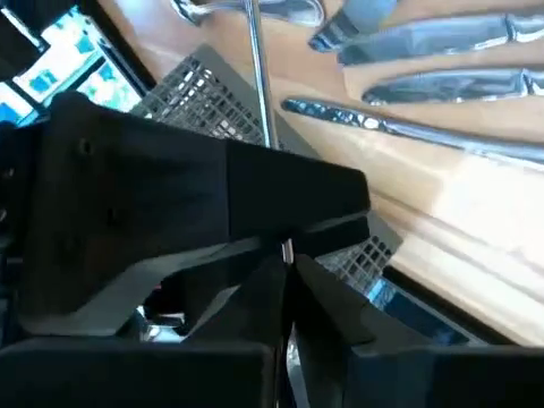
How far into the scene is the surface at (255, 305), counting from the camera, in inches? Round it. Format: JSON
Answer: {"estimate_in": 3}
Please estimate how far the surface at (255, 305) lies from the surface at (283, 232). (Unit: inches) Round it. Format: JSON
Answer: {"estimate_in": 2}
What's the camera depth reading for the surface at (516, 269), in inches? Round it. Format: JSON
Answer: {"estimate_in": 12}
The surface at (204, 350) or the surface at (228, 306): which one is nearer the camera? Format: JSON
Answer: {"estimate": "surface at (204, 350)"}
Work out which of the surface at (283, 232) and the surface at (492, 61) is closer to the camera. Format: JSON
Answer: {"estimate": "surface at (283, 232)"}
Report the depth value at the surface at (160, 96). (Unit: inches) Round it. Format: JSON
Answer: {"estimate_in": 13}
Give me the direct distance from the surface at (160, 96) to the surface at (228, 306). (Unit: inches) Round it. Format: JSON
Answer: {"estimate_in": 12}
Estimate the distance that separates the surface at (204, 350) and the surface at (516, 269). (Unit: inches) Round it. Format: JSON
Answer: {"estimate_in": 14}
